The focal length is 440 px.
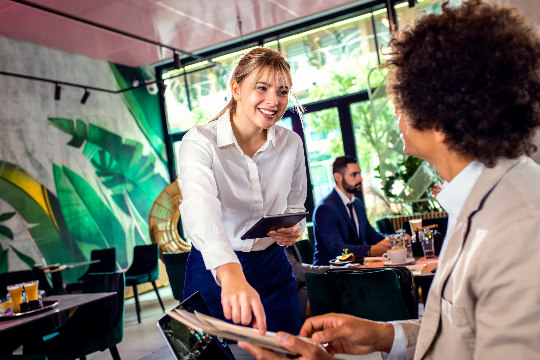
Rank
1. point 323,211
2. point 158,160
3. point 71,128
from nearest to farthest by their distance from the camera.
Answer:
point 323,211, point 71,128, point 158,160

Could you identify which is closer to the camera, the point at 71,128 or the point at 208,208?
the point at 208,208

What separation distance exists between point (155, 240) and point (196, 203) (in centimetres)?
633

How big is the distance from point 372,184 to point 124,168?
424cm

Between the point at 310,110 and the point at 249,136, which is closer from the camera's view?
the point at 249,136

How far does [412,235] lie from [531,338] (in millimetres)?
3825

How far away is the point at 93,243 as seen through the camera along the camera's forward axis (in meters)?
6.95

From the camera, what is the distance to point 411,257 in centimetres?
303

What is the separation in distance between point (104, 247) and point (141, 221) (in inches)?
38.1

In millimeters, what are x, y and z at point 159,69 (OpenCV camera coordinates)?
(-2188, -2185, 8789)

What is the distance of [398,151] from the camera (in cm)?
586

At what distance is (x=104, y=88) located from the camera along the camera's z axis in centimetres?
759

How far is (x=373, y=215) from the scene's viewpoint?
6.77 metres

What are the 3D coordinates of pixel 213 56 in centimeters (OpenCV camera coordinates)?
(-105, -229, 818)

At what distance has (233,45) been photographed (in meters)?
7.98

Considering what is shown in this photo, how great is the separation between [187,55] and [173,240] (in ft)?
10.9

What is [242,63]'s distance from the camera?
1717mm

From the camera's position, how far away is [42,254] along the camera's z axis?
614 cm

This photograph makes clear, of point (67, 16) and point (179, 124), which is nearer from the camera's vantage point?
point (67, 16)

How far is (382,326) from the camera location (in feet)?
3.43

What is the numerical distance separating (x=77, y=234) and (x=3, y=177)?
1.38 metres

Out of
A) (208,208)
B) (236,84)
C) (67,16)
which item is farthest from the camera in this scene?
(67,16)

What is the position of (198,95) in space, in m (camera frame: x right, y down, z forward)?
(-1.34, -1.59, 8.32)
